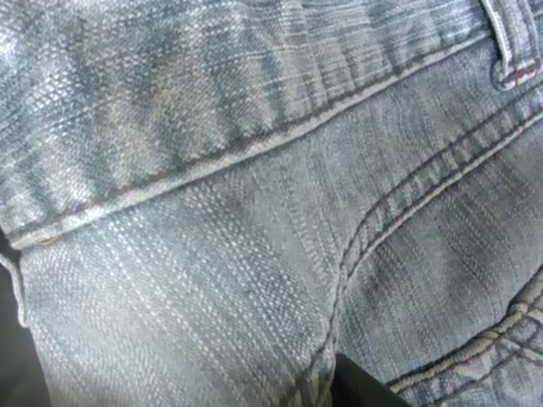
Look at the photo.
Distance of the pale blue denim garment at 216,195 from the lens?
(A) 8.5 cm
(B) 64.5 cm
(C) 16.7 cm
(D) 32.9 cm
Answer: A
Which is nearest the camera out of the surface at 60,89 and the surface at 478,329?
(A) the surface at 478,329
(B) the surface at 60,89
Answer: B
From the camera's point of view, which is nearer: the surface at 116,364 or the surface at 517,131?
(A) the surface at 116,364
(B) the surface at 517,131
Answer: A
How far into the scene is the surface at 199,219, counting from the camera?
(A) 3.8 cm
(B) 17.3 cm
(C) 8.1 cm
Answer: C
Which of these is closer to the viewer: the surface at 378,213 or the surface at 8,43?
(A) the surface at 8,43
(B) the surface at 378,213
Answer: A
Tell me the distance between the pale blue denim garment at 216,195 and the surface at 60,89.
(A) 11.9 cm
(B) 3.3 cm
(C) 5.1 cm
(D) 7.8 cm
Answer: B
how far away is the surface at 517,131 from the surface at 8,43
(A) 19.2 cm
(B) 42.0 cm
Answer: A
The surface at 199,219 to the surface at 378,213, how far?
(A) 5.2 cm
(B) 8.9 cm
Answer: B
